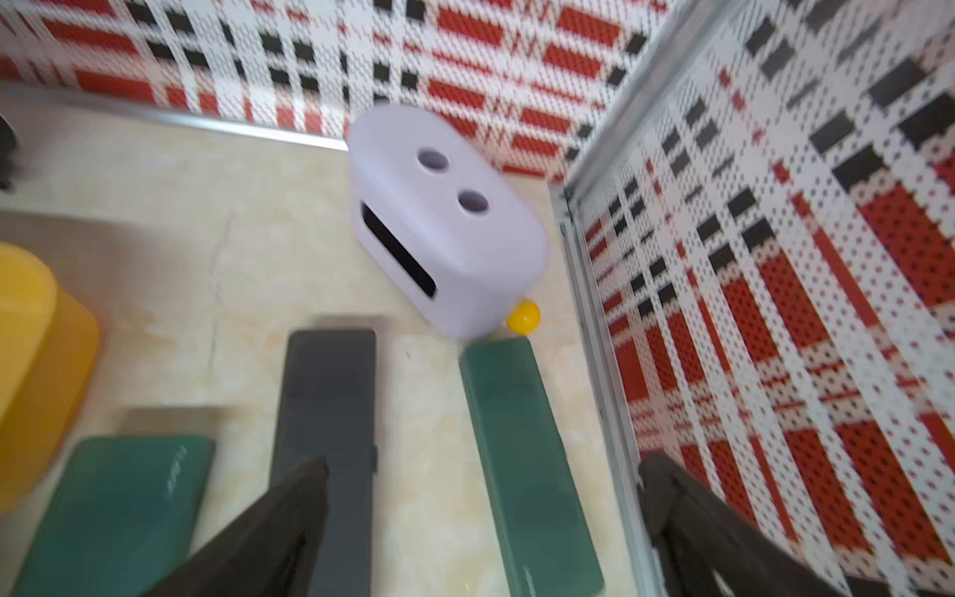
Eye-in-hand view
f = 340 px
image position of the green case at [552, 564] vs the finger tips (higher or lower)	lower
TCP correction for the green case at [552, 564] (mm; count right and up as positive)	+54, -200
